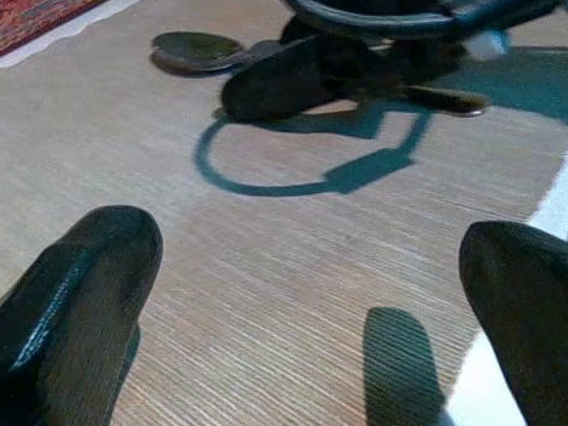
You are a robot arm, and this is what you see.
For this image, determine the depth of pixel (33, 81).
Roughly 28.6 cm.

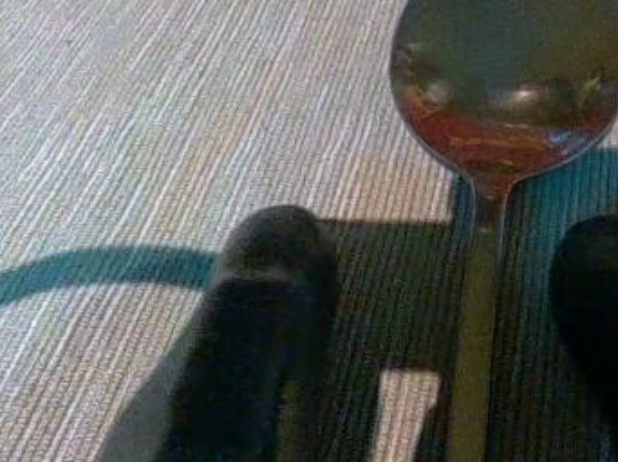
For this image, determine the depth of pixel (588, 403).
Roughly 9.4 cm.

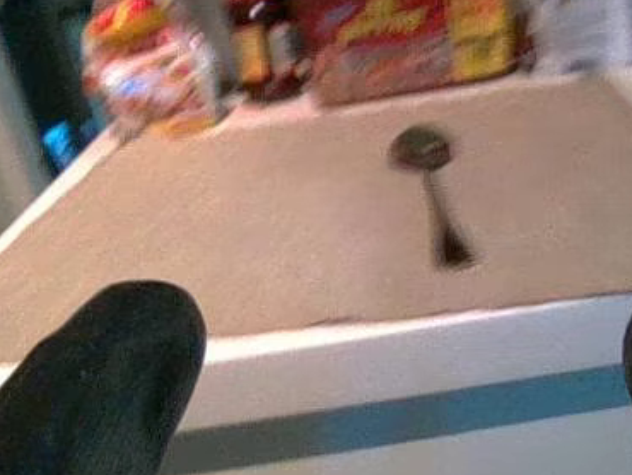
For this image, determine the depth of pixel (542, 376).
Roughly 28.6 cm.

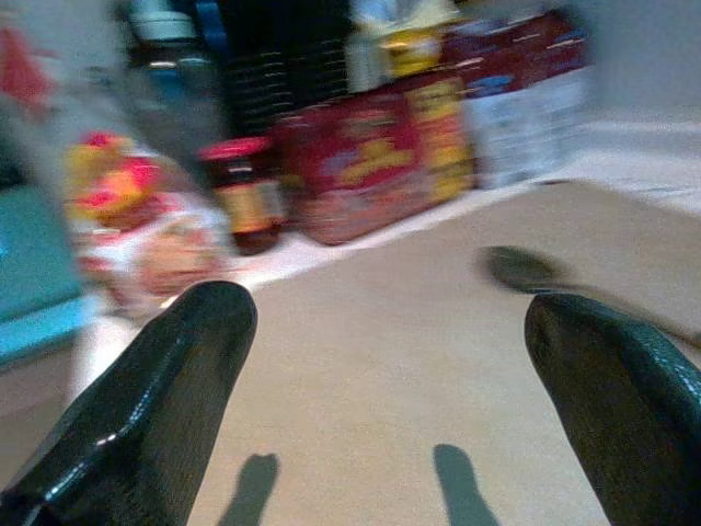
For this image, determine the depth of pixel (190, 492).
Roughly 7.4 cm.

